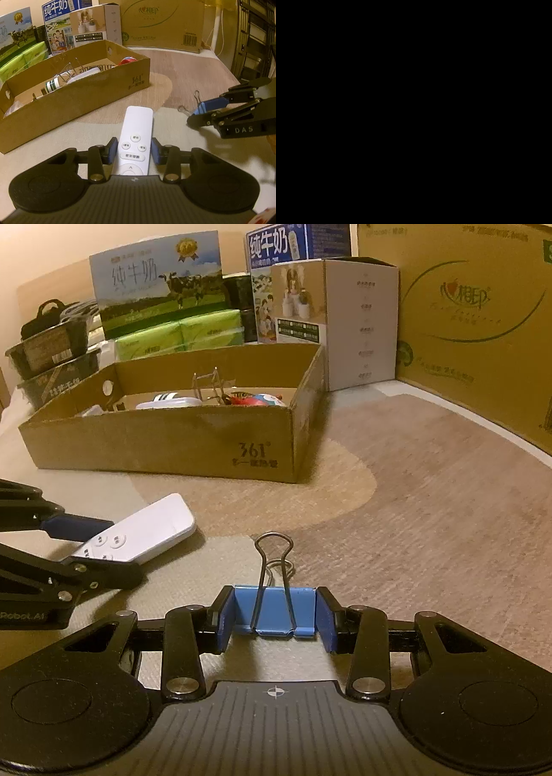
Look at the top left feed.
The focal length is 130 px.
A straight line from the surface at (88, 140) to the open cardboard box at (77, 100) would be 6 cm long.
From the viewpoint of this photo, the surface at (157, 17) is 38 cm away.
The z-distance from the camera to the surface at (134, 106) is 19 cm.
